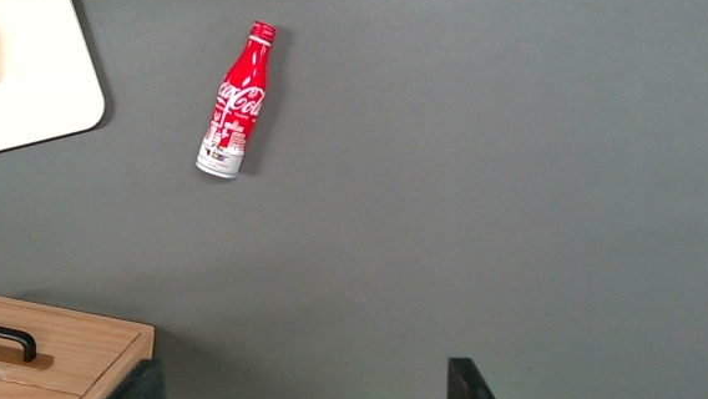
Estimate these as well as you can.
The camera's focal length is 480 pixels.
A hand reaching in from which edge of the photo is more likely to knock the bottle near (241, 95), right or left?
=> left
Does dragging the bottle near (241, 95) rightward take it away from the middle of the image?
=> no
